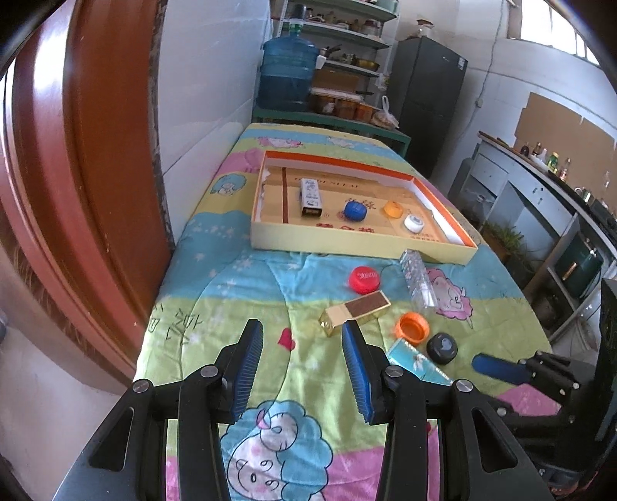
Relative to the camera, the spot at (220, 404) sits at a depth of 0.07 m.
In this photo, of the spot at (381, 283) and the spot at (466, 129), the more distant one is the spot at (466, 129).
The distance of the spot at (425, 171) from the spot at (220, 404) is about 2.64 m.
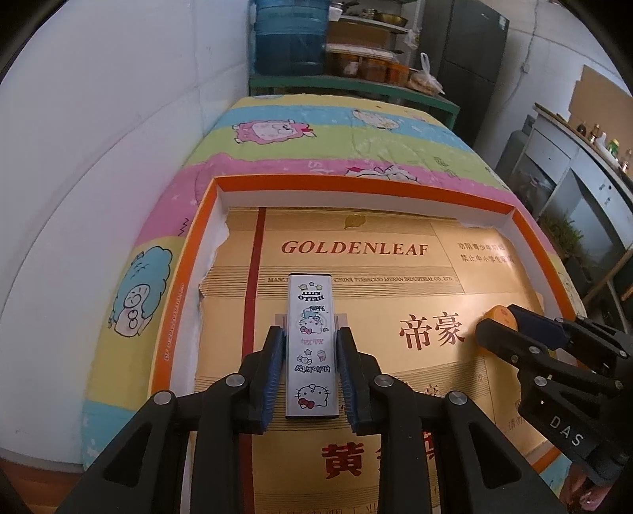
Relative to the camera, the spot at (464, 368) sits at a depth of 0.12 m.
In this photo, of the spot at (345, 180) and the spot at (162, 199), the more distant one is the spot at (162, 199).
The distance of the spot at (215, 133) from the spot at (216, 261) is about 0.27 m.
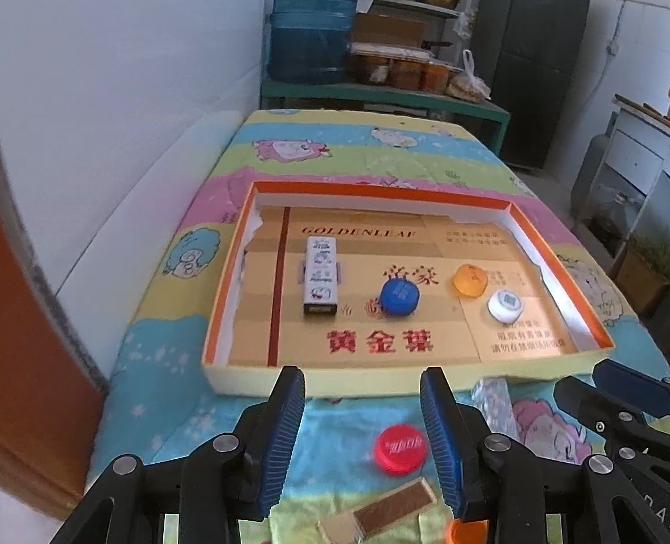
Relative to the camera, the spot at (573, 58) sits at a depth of 1.54 m.
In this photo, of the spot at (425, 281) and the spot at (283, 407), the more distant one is the spot at (425, 281).
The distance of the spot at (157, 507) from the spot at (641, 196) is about 1.70 m.
